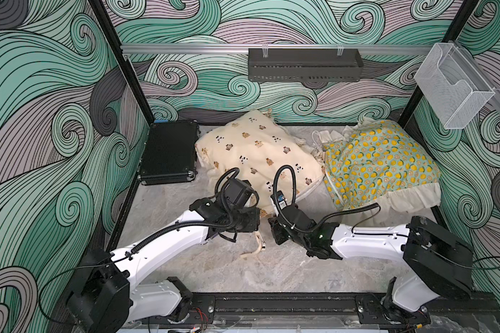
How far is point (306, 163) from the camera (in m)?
1.00
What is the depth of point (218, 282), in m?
0.80
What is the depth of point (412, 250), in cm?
45.0
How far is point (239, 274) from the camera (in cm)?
81.4
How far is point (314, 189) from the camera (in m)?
0.99
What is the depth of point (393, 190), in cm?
96.7
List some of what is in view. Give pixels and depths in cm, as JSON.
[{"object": "green lemon print pillow", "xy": [369, 163], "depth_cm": 102.2}, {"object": "black base rail", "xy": [341, 311], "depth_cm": 75.7}]
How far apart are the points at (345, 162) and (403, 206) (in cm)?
25.8
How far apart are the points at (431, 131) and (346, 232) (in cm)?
73.7
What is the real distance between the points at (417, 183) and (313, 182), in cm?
38.3
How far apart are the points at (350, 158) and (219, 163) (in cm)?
52.4
